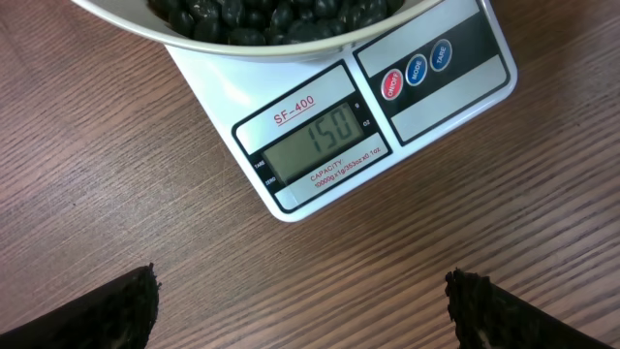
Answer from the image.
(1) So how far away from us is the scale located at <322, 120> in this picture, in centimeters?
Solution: 16.3 cm
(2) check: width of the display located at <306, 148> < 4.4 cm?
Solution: yep
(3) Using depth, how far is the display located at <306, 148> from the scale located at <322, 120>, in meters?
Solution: 0.017 m
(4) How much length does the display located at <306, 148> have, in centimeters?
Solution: 5.0 cm
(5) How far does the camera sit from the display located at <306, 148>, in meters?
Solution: 0.165 m
